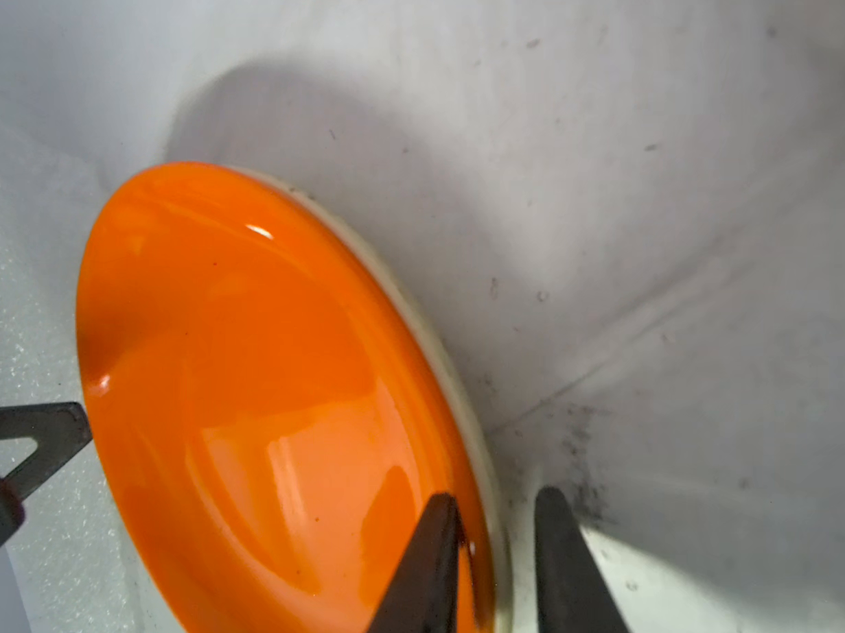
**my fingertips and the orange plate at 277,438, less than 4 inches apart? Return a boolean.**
True

